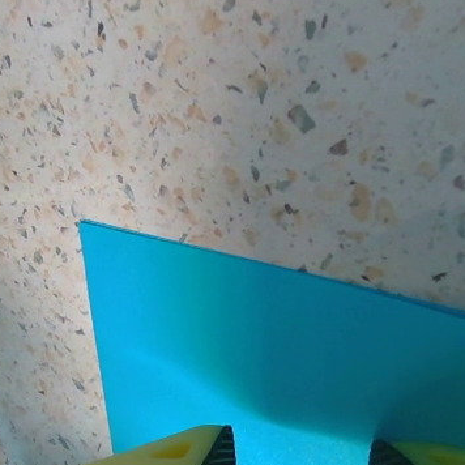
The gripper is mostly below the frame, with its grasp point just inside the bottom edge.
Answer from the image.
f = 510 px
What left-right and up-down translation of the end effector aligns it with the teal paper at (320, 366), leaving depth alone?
right 1 millimeter / up 15 millimeters

